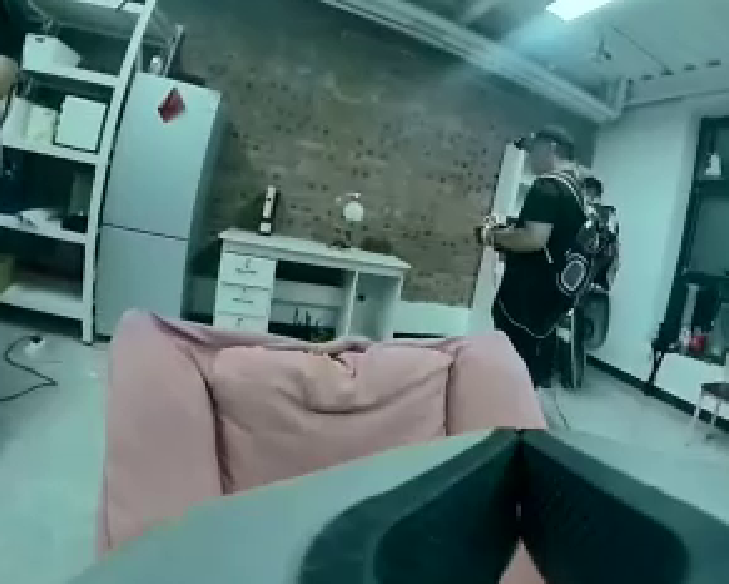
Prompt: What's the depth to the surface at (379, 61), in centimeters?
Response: about 284.7 centimeters

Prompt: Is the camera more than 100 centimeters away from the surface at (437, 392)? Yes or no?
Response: no

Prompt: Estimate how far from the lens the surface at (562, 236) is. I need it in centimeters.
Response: about 152.6 centimeters

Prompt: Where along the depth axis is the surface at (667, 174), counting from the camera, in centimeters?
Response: about 251.7 centimeters

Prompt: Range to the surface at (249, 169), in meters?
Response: about 2.866 meters

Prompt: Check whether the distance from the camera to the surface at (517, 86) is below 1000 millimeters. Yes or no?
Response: no

